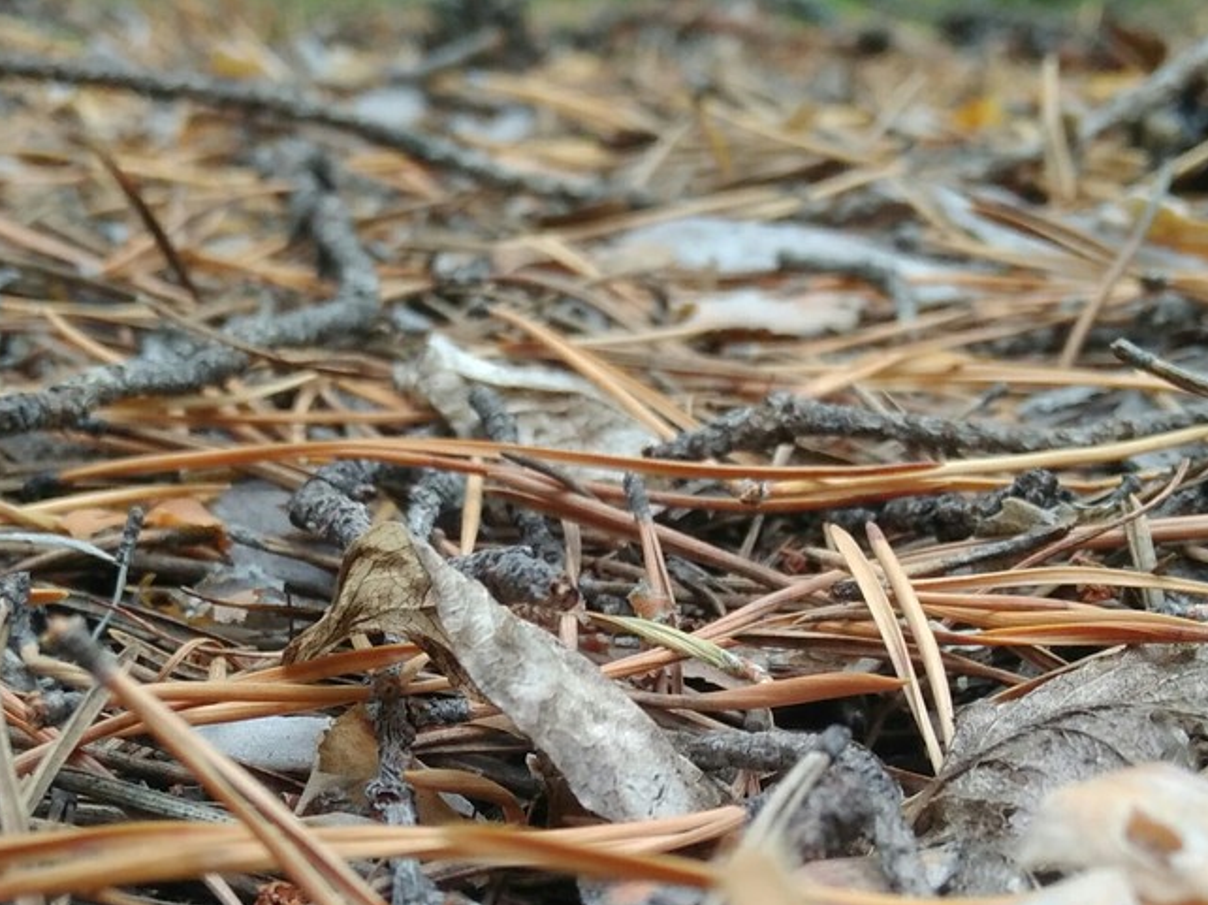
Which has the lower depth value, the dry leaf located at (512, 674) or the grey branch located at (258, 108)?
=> the dry leaf
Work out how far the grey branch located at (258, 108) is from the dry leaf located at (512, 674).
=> approximately 155 mm
